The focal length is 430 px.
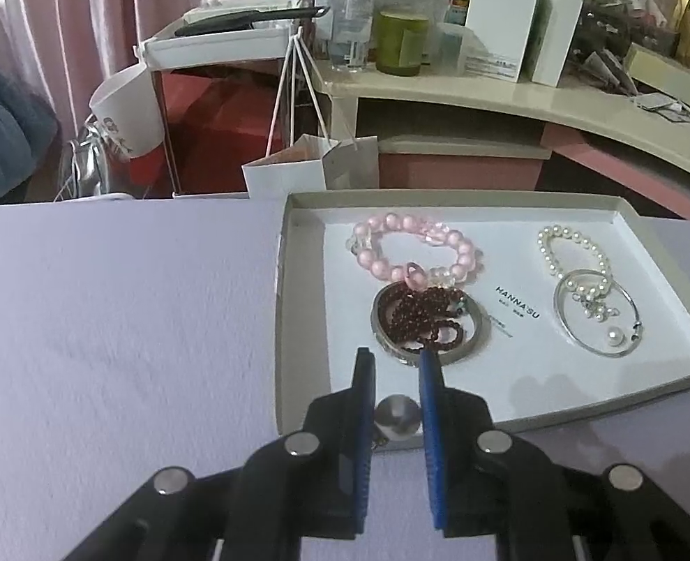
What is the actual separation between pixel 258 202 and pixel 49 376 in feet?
0.702

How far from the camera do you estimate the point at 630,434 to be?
0.661 feet

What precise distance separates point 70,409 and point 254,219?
198 millimetres

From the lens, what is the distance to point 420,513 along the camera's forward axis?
182 millimetres

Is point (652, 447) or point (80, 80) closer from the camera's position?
point (652, 447)

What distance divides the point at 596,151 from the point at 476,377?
56.2cm

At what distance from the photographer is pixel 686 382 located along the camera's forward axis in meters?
0.201

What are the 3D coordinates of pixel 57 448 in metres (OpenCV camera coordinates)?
(-0.168, 0.097, 0.192)

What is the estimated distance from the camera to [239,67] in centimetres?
68.6

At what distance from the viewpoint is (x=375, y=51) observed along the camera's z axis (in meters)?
0.593

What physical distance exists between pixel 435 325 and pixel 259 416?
0.380 feet

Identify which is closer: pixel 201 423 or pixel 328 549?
pixel 328 549

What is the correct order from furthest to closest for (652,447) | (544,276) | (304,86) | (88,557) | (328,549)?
(304,86) → (544,276) → (652,447) → (328,549) → (88,557)

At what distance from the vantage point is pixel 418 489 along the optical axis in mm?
190

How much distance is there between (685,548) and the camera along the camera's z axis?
4.0 centimetres

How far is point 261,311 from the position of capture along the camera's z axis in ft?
0.882

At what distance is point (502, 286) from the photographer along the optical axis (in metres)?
0.285

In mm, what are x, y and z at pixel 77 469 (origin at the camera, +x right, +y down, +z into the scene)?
(-150, 104, 186)

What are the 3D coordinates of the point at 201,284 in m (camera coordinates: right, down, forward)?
(-0.099, 0.003, 0.284)

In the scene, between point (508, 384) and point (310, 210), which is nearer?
point (508, 384)

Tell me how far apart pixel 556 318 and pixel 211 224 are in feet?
0.874

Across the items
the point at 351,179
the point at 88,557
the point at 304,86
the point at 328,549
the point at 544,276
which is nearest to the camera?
the point at 88,557

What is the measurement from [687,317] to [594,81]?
0.666m
